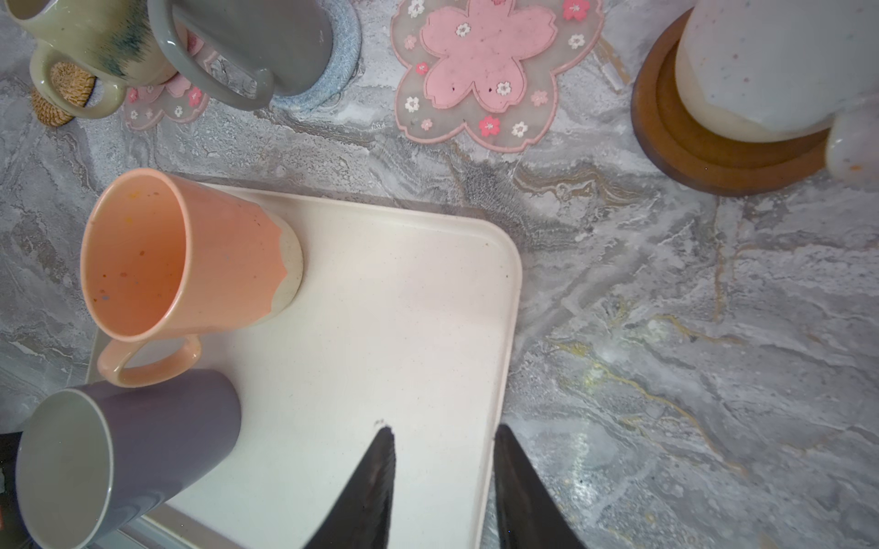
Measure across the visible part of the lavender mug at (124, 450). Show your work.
Physical size: about 8.6 cm
Endpoints: (86, 385), (157, 506)
Apparent size = sqrt((157 - 86)^2 + (506 - 385)^2) = 140 px
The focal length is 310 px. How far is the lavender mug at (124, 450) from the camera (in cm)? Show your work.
Distance from the camera = focal length * physical size / apparent size = 310 * 8.6 / 140 = 19.0 cm
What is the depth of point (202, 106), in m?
0.301
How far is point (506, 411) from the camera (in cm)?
20.2
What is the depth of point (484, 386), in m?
0.204
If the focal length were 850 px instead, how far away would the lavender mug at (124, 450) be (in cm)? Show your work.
Distance from the camera = focal length * physical size / apparent size = 850 * 8.6 / 140 = 52.2 cm
